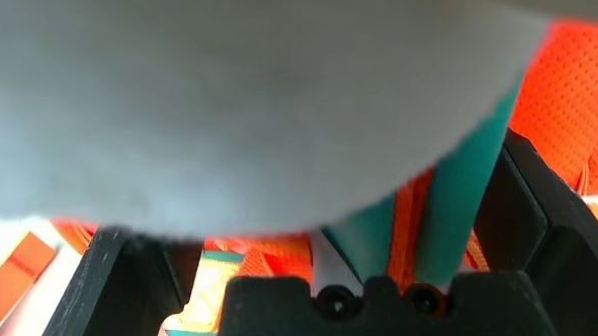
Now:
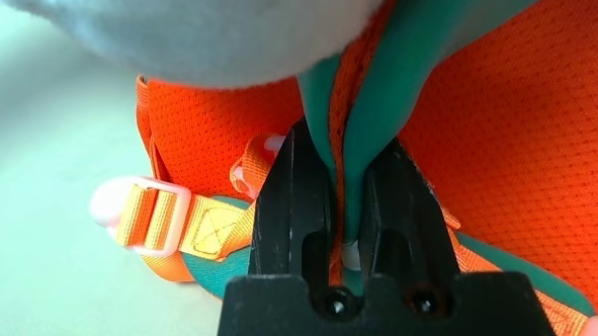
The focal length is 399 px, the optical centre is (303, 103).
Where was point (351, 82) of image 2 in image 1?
moved
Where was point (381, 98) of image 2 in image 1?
moved
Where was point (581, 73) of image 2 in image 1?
out of view
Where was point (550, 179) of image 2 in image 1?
out of view
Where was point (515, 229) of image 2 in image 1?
out of view
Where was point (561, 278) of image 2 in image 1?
out of view
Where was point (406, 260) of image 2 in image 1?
on the gripper
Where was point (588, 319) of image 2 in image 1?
out of view
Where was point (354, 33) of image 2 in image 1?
moved
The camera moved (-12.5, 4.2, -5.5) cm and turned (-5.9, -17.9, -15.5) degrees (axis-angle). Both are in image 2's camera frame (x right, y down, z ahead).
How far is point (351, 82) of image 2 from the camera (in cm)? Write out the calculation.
Match in image 1: it moved, so can't triangulate
Estimated depth ≈ 7.9 cm
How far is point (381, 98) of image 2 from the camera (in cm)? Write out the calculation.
Match in image 1: it moved, so can't triangulate
Estimated depth ≈ 7.9 cm
